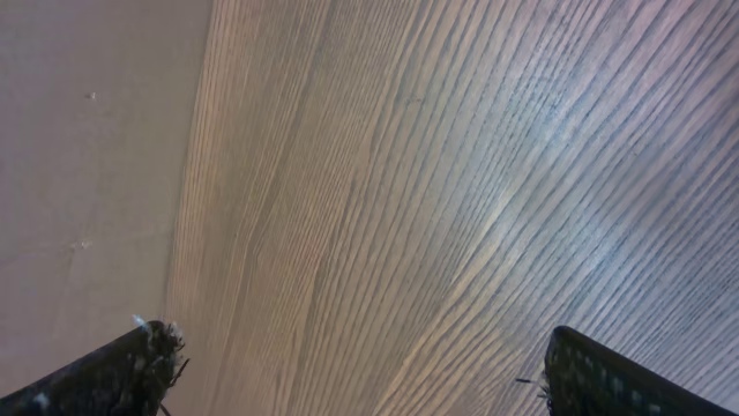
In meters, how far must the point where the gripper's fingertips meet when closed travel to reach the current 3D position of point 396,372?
0.277

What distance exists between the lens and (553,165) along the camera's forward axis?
24.2cm

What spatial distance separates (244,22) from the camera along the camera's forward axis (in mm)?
390

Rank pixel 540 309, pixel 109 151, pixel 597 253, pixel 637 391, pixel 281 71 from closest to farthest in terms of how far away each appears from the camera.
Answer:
pixel 637 391 < pixel 597 253 < pixel 540 309 < pixel 281 71 < pixel 109 151

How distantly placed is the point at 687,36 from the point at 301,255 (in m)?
0.339

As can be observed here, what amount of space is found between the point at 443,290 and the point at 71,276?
1.523ft

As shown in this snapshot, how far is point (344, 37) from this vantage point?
321 mm

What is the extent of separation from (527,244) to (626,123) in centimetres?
9.5

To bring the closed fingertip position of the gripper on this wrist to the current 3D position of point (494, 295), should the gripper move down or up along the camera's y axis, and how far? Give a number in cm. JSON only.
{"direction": "down", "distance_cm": 3.1}

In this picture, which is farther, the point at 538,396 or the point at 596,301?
the point at 538,396

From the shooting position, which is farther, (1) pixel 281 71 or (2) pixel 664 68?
(1) pixel 281 71

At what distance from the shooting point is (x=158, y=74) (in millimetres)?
418

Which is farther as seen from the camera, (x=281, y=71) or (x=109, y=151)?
(x=109, y=151)

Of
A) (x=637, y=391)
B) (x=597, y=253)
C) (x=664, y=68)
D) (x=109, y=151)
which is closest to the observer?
(x=637, y=391)

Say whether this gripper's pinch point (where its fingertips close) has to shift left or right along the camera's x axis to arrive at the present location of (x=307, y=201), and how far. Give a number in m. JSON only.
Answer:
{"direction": "left", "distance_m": 0.058}

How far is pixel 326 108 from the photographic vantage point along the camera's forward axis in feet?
1.129

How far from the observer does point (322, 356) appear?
0.398 meters

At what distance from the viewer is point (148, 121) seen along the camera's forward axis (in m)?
0.437

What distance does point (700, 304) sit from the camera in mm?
209

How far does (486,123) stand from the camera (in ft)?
0.860

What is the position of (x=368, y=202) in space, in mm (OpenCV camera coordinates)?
(2, -3, 332)

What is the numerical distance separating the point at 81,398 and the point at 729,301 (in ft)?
0.929

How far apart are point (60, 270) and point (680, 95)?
614 millimetres

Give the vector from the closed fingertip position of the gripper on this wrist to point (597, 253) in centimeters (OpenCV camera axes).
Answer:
(14.6, -0.5, 14.0)

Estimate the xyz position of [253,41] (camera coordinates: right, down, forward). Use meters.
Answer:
(-0.117, -0.172, 0.387)

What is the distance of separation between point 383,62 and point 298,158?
129 millimetres

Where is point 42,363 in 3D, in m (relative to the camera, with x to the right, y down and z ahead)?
(-0.437, 0.212, 0.501)
